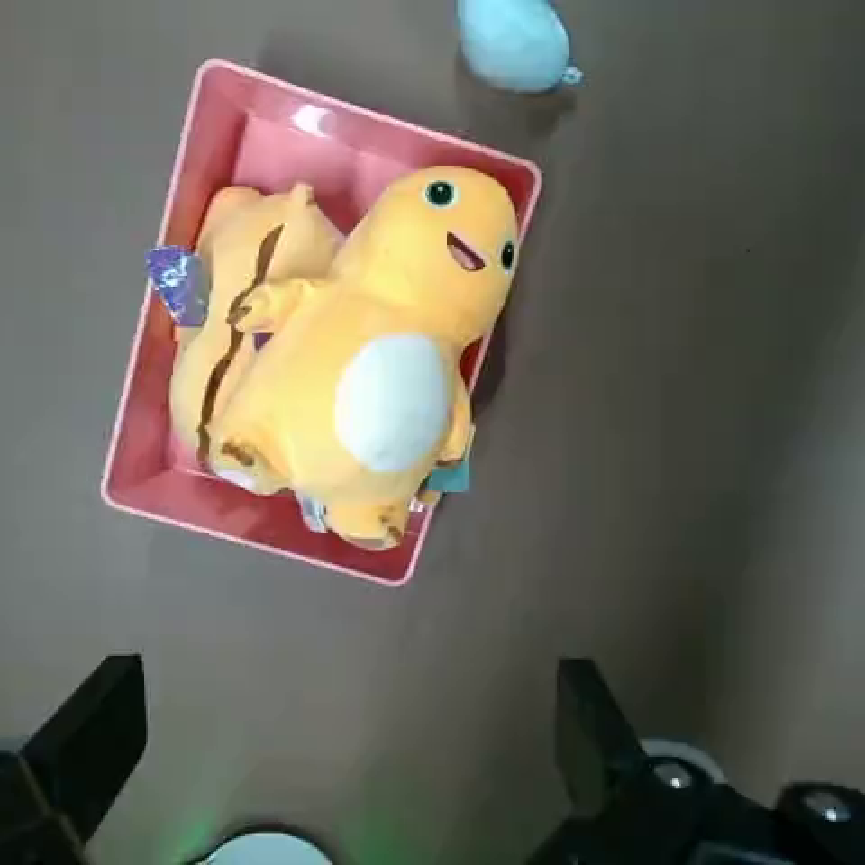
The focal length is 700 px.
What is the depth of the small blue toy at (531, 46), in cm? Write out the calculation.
Physical span ≈ 8.0 cm
Endpoints: (460, 46), (570, 46)
Span in pixels = 570 − 460 = 110 px
Distance = focal length × physical span ÷ span in pixels = 700 × 8.0 ÷ 110 = 50.9 cm
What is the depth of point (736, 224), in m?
0.581
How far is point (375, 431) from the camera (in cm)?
40.5
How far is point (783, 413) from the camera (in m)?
0.613
